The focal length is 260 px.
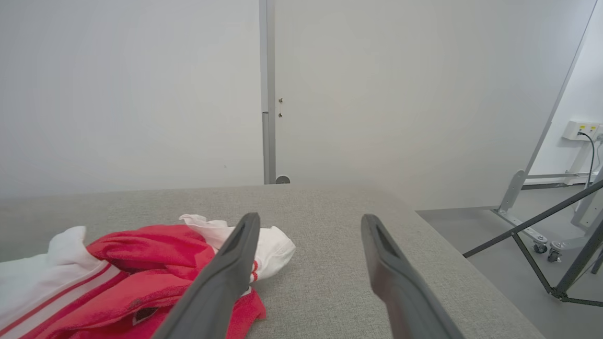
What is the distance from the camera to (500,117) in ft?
2.649

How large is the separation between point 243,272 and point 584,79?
163.4 cm

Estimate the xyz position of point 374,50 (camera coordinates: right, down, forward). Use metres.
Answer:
(0.184, -0.299, 0.646)

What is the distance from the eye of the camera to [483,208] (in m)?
0.999

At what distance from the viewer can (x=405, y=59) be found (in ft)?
2.206

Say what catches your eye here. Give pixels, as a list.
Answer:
- garment (130, 281)

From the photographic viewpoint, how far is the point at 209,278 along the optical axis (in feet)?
0.241

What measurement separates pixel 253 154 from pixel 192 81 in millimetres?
218

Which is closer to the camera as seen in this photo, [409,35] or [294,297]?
[294,297]

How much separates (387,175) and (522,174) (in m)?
0.580

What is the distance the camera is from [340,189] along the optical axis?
482 mm

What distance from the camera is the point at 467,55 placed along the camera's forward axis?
699 millimetres

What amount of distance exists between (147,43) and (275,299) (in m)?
0.527

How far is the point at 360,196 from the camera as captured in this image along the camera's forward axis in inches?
18.13

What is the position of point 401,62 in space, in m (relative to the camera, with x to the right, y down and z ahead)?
(0.264, -0.282, 0.674)

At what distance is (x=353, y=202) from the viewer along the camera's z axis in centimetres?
43.6

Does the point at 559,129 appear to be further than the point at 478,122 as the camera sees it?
Yes

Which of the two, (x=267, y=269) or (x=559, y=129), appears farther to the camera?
(x=559, y=129)
